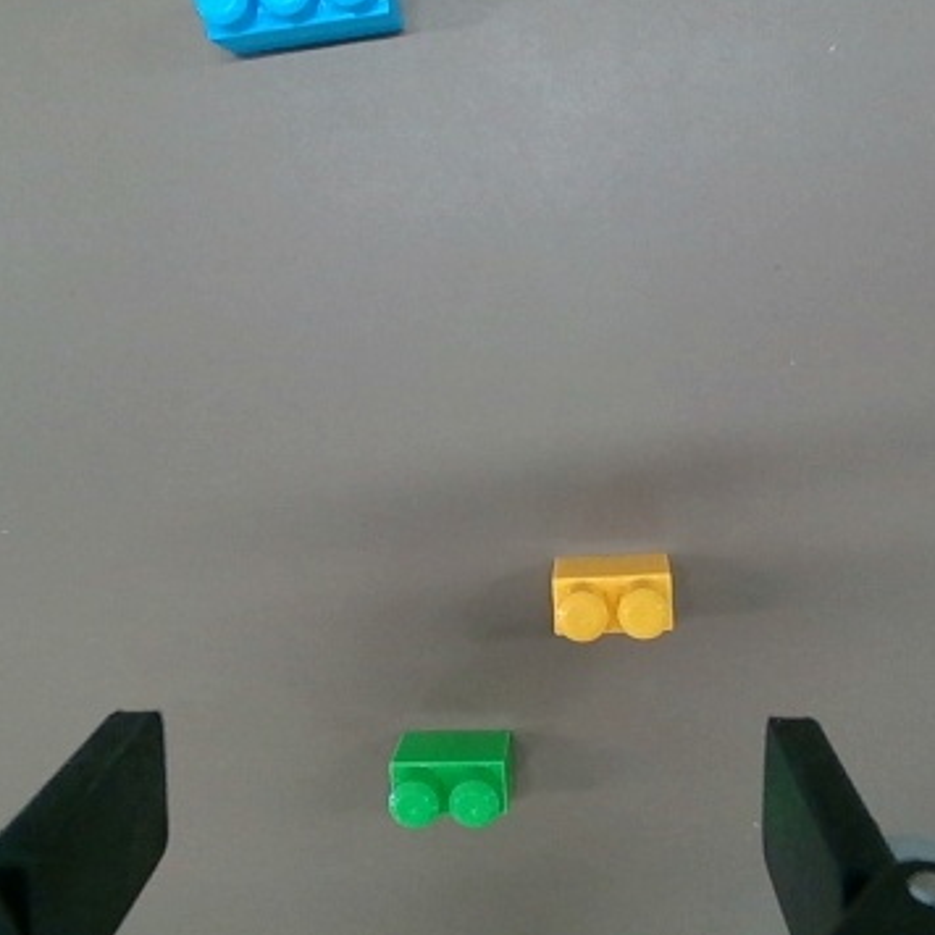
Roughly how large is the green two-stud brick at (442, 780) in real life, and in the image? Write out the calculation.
Real span ≈ 6.6 cm
Edges: (390, 780), (513, 780)
Span in pixels = 513 - 390 = 123 px
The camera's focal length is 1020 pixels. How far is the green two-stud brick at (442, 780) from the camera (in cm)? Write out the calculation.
Depth = focal length * real span / span in pixels = 1020 * 6.6 / 123 = 54.7 cm
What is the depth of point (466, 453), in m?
0.565
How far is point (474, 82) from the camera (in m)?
0.539
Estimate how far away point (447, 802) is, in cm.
53.6
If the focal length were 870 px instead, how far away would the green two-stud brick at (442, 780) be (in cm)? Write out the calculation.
Depth = focal length * real span / span in pixels = 870 * 6.6 / 123 = 46.7 cm
